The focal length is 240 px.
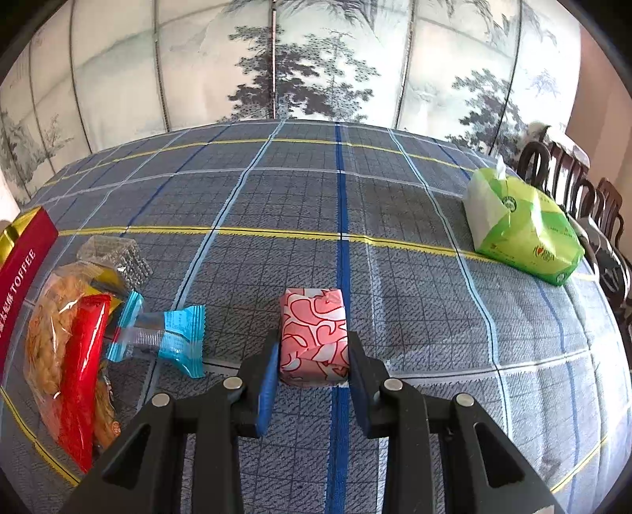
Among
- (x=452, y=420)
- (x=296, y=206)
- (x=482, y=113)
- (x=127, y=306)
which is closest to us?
(x=452, y=420)

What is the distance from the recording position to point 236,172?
0.251 m

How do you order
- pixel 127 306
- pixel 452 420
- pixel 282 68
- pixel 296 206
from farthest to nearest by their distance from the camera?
1. pixel 282 68
2. pixel 296 206
3. pixel 127 306
4. pixel 452 420

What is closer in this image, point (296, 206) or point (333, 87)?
point (296, 206)

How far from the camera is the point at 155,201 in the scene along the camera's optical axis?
0.217m

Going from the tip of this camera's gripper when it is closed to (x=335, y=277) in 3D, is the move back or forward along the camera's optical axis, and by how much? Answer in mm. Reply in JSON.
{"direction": "forward", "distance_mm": 29}

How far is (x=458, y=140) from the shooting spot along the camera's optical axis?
809 mm

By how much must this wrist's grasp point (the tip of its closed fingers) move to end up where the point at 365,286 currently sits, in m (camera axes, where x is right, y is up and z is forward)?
(0.034, 0.028, 0.025)

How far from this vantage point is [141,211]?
0.674 ft

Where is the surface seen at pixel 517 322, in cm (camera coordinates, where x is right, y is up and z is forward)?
(15.9, -3.8, 13.5)

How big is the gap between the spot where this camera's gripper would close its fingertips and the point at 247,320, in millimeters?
40

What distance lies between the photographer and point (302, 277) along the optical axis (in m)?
0.157

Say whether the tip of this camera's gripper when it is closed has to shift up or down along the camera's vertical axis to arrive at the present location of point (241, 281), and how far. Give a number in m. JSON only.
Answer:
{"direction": "up", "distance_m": 0.031}

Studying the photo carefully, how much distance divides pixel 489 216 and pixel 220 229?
22.8cm

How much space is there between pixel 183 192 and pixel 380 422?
0.863 feet

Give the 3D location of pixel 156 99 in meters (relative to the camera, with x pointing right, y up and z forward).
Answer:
(-0.648, 0.728, 0.658)

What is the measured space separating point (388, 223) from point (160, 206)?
0.224m

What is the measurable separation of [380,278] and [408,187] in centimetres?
14.7

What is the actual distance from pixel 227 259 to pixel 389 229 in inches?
5.14

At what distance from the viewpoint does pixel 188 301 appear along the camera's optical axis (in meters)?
0.141

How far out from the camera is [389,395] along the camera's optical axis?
68 mm

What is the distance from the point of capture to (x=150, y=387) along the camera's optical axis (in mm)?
102

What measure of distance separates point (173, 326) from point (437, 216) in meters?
0.237

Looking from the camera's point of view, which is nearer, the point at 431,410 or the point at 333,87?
the point at 431,410

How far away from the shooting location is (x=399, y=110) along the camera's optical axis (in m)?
0.767

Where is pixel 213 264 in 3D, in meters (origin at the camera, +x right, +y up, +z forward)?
(-0.069, 0.006, 0.162)

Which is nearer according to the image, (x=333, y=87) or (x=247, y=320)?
(x=247, y=320)
